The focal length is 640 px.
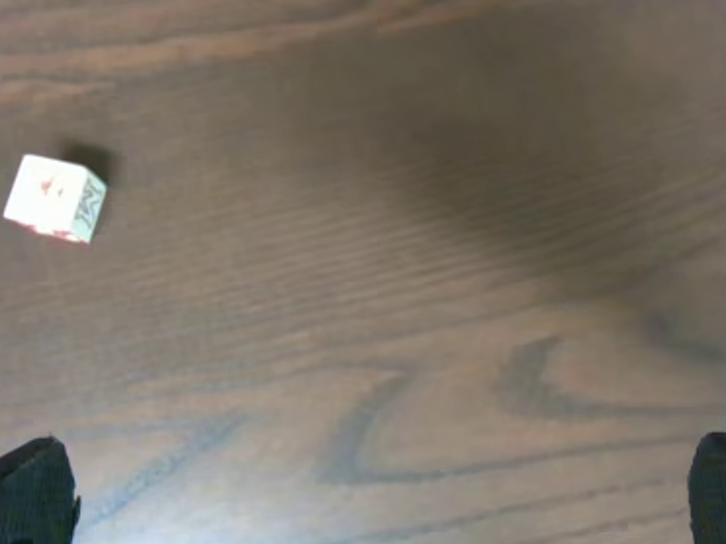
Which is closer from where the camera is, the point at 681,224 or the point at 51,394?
the point at 51,394

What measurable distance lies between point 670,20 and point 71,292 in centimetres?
35.4

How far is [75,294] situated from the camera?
1.009 ft

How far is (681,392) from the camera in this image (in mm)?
316

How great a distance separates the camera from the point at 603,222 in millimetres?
330

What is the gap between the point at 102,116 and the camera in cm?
32.4

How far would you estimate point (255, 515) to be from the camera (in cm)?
29.5

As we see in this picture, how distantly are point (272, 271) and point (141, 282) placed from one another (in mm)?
64

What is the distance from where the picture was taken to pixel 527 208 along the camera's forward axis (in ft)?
1.078

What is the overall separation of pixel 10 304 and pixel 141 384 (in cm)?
7.5

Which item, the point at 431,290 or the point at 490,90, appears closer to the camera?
the point at 431,290

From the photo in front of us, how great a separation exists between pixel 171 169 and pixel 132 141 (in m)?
0.025

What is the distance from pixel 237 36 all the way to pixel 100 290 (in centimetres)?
15.0

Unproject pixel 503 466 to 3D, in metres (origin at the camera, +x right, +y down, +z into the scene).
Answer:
(0.068, 0.093, 0.305)

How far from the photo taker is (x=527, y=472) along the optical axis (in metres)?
0.305

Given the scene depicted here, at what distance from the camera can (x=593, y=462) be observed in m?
0.308

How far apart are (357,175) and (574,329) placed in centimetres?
13.5

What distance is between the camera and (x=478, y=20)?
0.347 meters

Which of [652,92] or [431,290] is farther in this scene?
[652,92]

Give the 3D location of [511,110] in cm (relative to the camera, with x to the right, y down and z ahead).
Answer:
(8.0, -8.7, 33.8)

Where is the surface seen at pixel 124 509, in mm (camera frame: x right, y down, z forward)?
(-108, 108, 292)
